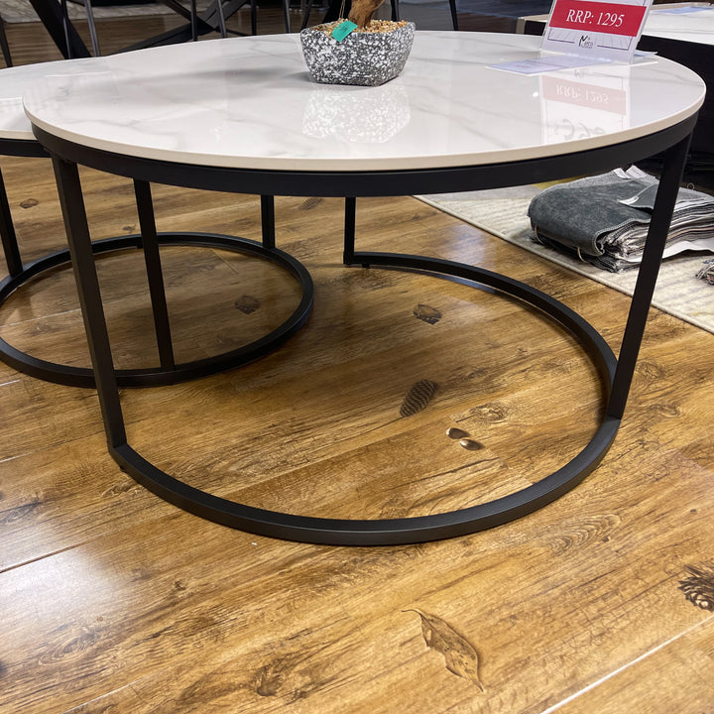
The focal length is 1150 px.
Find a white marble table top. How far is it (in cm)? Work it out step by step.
Position in the image: (356, 121)
Endpoints: (29, 106), (703, 96)
Size in the image = √((703 - 29)² + (106 - 96)²) = 674 px
Physical size ≈ 82.9 cm
Depth = focal length · physical size / size in the image = 1150 · 82.9 / 674 = 141.4 cm
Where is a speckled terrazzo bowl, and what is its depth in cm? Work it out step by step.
Position in the image: (357, 56)
Endpoints: (304, 59), (411, 50)
Size in the image = √((411 - 304)² + (59 - 50)²) = 107 px
Physical size ≈ 14.0 cm
Depth = focal length · physical size / size in the image = 1150 · 14.0 / 107 = 150.5 cm
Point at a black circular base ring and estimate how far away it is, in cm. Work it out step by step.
Position in the image: (418, 523)
Endpoints: (196, 515), (613, 368)
Size in the image = √((613 - 196)² + (515 - 368)²) = 442 px
Physical size ≈ 57.8 cm
Depth = focal length · physical size / size in the image = 1150 · 57.8 / 442 = 150.4 cm
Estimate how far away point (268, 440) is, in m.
1.65
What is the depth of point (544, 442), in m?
1.65
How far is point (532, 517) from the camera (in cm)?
151.1
